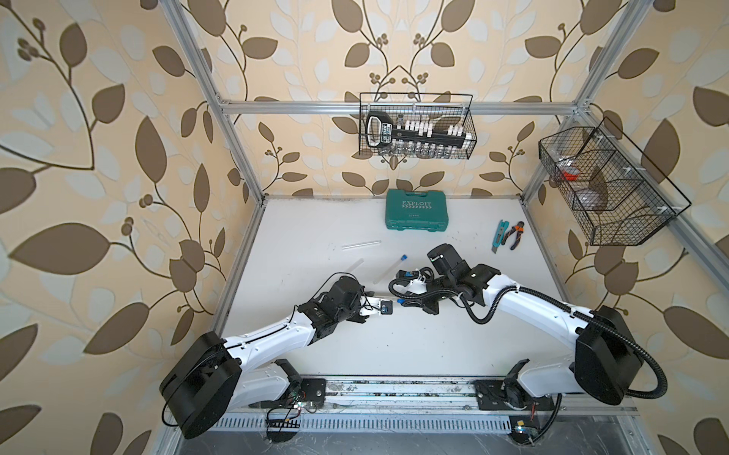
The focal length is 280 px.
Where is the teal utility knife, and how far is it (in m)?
(502, 227), 1.112 m
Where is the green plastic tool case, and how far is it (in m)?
(432, 215), 1.110 m
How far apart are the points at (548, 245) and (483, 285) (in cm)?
72.4
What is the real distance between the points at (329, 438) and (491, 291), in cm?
54.2
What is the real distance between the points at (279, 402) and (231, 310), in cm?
40.0
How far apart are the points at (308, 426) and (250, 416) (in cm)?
15.7
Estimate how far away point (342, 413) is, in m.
0.730
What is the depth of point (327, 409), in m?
0.733
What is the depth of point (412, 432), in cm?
70.3
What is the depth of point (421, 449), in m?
0.686
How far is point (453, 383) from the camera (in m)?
0.781
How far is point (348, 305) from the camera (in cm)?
67.4
